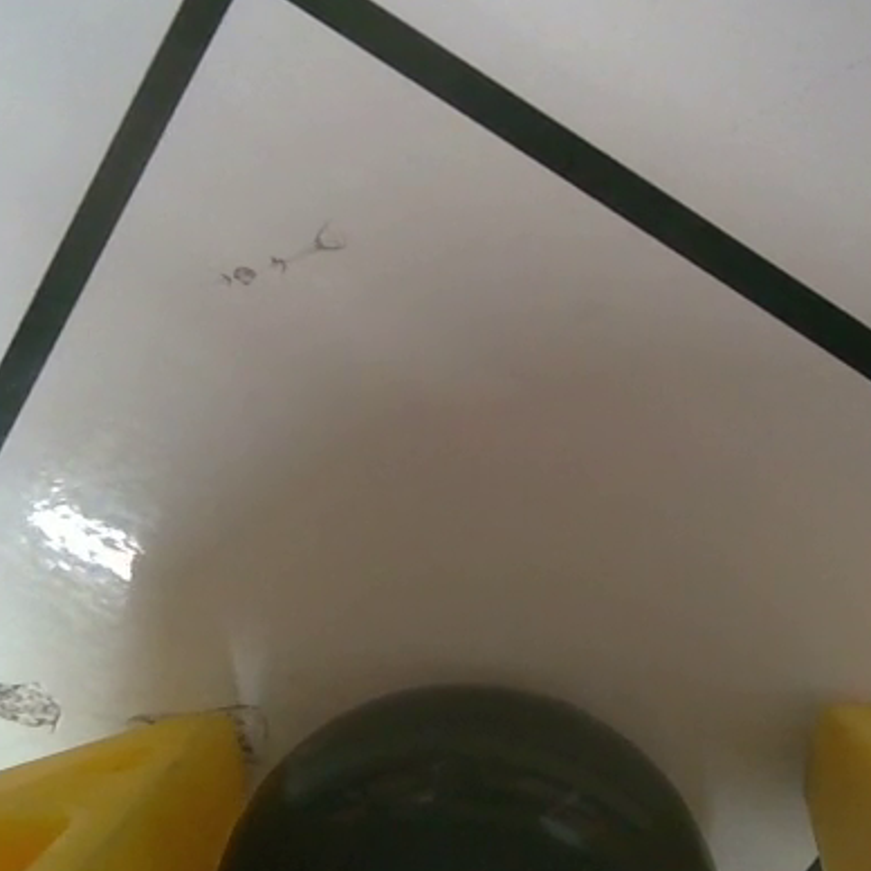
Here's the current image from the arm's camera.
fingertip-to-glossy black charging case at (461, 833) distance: 2 centimeters
